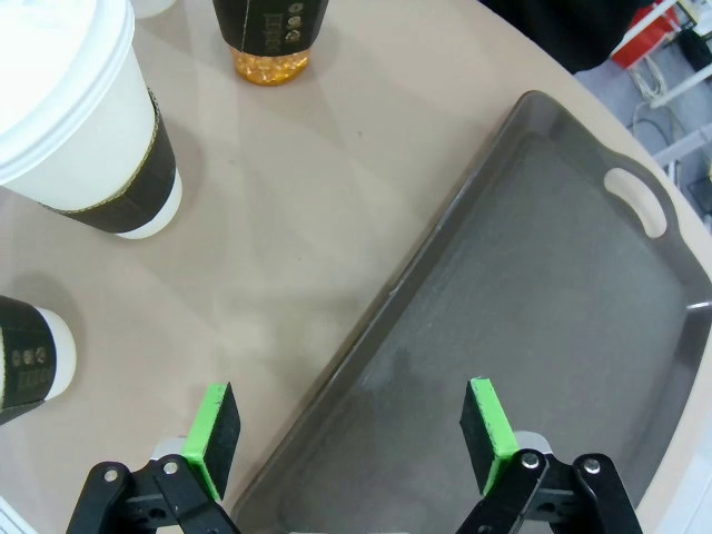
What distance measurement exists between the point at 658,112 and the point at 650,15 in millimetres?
608

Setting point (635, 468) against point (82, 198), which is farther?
point (635, 468)

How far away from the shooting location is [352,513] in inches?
9.12

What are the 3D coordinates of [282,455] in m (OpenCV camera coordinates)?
(-0.043, 0.101, 0.212)

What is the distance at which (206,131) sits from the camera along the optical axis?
0.820 feet

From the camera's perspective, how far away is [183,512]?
74 mm

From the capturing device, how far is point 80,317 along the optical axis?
220 mm

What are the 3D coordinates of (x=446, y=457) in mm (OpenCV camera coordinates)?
(60, 120, 248)

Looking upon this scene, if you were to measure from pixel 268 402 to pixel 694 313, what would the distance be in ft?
1.320

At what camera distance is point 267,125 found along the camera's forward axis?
10.16 inches

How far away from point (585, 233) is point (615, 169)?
8.2 cm

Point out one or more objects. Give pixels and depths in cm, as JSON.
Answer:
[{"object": "paper cup", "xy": [77, 122], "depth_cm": 9.3}]

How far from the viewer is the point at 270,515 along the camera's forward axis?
0.219 m

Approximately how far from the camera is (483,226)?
273mm

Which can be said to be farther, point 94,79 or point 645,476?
point 645,476

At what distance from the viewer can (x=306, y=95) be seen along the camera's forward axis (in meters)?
0.266

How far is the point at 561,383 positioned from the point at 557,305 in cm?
5.9

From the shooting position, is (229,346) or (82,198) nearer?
(82,198)
